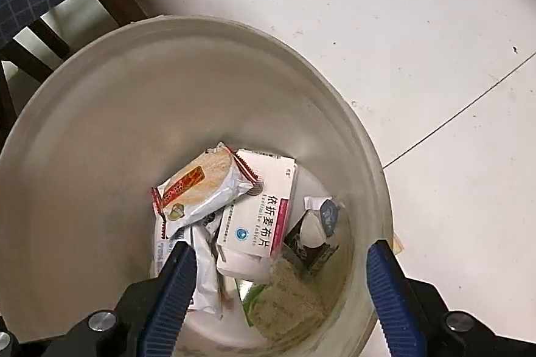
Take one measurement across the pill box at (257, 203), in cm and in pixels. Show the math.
True size: about 12.7 cm
Endpoints: (241, 278), (269, 154)
Apparent size = sqrt((269 - 241)^2 + (278 - 154)^2) = 127 px
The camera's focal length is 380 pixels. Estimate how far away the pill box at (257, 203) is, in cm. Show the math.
Distance from the camera = focal length * true size / apparent size = 380 * 12.7 / 127 = 38.0 cm
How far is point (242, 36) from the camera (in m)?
0.210
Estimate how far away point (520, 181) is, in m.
0.480
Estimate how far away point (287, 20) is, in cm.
62.6
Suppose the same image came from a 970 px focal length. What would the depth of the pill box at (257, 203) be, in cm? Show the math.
Distance from the camera = focal length * true size / apparent size = 970 * 12.7 / 127 = 97.0 cm
